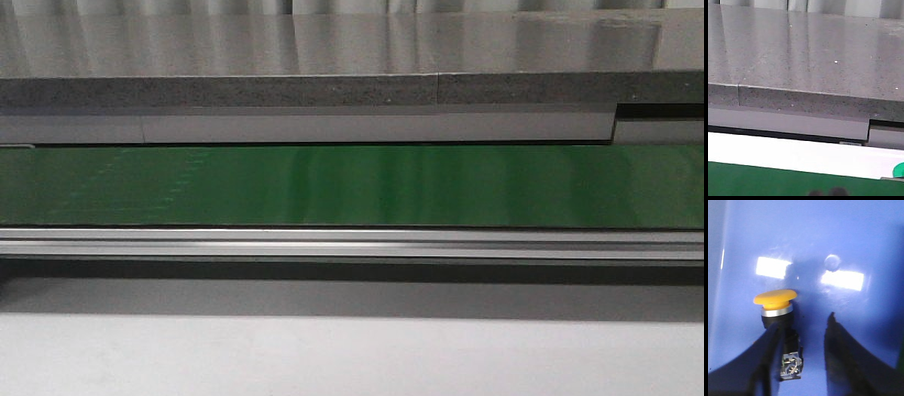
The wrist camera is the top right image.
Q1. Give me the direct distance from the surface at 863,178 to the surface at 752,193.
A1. approximately 5.1 inches

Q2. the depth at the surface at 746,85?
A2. approximately 24.4 inches

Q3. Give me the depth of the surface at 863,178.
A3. approximately 17.1 inches

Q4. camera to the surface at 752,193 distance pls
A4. approximately 16.1 inches

